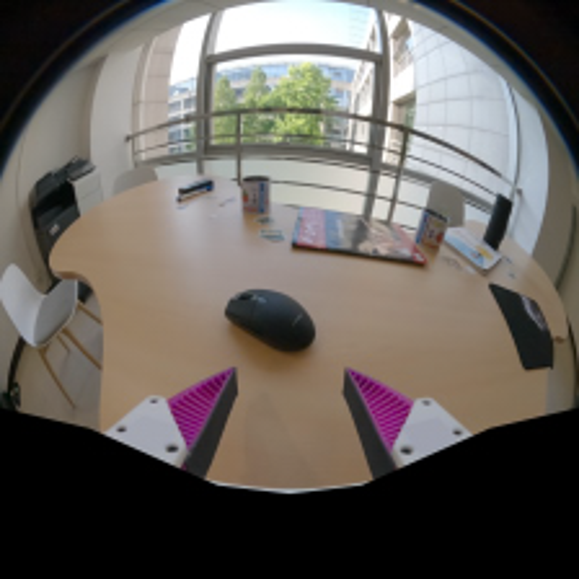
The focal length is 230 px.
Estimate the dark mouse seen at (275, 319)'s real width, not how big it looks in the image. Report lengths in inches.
2.2
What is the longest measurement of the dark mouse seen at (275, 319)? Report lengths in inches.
4.0
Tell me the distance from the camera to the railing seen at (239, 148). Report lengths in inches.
60.9
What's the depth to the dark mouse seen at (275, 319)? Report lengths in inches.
9.2
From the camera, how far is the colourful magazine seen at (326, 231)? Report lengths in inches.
18.1
